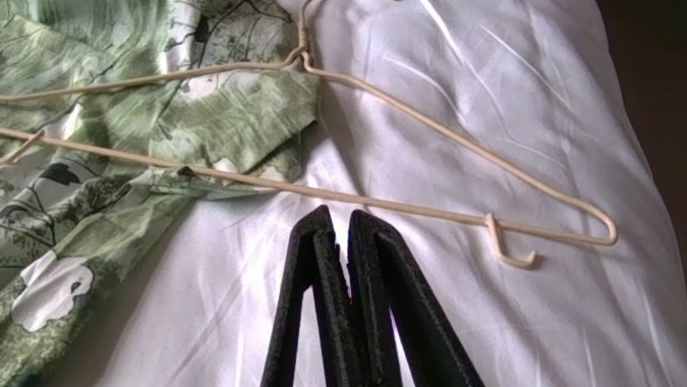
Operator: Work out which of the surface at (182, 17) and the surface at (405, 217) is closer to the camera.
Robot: the surface at (405, 217)
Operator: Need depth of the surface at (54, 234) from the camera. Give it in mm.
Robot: 340 millimeters
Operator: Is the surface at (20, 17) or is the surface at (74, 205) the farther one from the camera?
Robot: the surface at (20, 17)
